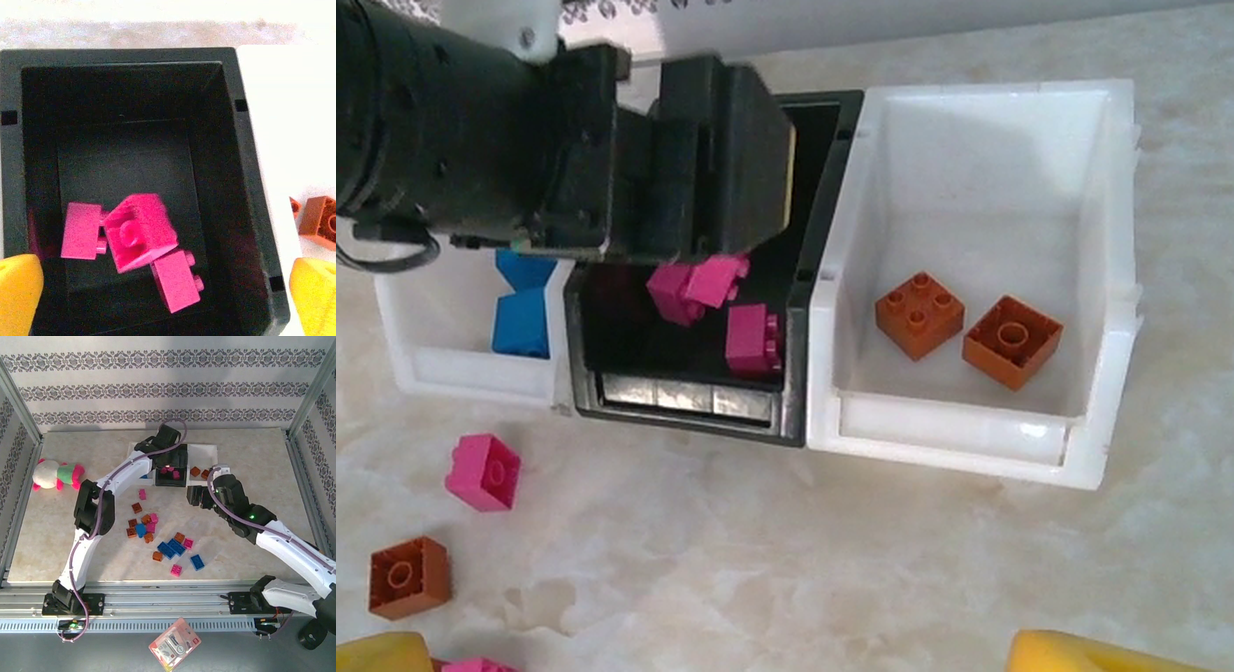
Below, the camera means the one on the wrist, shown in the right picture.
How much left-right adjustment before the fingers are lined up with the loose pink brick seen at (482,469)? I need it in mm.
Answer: Probably 118 millimetres left.
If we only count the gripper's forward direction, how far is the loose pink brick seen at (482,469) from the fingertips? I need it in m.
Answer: About 0.234 metres along the axis.
